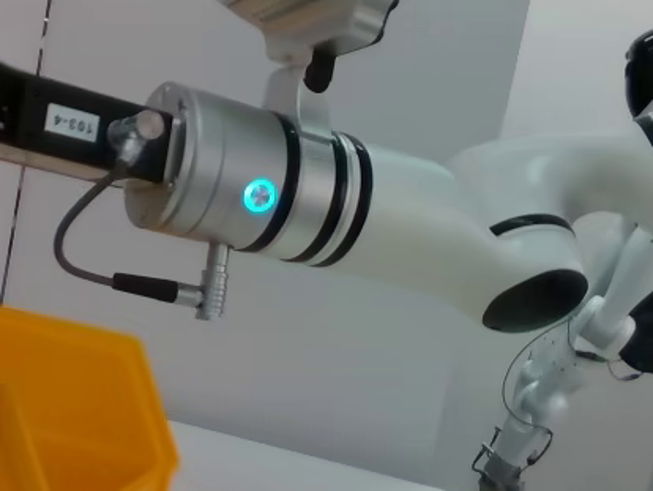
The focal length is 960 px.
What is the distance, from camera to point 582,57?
7.428 ft

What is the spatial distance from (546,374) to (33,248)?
118.7cm

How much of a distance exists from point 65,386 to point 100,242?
0.343 meters

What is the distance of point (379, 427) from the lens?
80.1cm

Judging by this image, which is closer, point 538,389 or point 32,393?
point 32,393

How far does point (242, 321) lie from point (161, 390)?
0.095m

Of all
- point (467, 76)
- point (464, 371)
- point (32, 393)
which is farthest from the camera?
point (464, 371)

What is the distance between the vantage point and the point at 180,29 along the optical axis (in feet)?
2.625

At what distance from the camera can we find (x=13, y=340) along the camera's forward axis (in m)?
0.496

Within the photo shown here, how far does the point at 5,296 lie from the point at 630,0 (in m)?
1.812

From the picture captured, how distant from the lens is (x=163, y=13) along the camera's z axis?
80.2 centimetres

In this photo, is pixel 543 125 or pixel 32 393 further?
pixel 543 125

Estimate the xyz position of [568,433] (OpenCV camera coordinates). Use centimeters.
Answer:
(54.9, 42.8, 219.7)

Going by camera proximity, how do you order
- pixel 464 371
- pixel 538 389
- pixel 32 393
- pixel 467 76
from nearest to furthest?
pixel 32 393, pixel 467 76, pixel 538 389, pixel 464 371

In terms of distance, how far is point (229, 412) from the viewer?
815 millimetres

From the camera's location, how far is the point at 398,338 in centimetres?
79.4

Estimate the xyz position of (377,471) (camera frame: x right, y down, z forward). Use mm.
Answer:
(43, 190, 803)

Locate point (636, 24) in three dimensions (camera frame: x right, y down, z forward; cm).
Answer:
(70.0, -49.9, 224.7)

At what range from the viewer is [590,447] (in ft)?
7.190

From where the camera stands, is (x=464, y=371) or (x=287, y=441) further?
(x=464, y=371)

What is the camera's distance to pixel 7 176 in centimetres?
80.5

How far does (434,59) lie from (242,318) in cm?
26.4

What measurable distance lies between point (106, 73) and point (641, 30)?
172.7 centimetres
